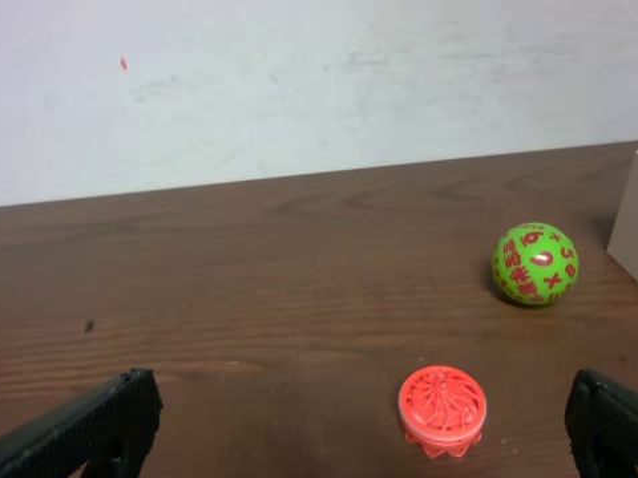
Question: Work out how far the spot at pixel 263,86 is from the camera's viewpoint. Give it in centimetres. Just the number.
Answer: 54.0

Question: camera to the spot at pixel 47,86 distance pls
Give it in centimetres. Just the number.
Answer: 53.5

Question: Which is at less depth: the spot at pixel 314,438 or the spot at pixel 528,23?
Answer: spot at pixel 314,438

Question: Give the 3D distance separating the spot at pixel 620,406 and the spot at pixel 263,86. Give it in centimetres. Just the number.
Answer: 53.0

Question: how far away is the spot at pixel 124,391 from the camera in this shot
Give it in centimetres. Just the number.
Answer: 8.6

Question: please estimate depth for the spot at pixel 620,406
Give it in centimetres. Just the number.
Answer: 7.2

